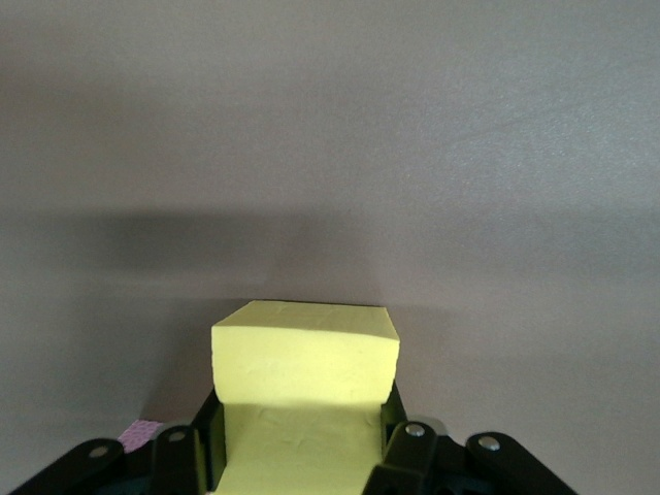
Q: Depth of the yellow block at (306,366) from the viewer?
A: 0.126 metres.
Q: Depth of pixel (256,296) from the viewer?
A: 0.194 metres.
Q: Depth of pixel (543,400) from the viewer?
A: 0.191 metres.
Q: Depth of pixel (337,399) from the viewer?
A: 0.126 metres.
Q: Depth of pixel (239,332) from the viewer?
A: 0.124 metres.
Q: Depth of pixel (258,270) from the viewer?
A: 0.192 metres.
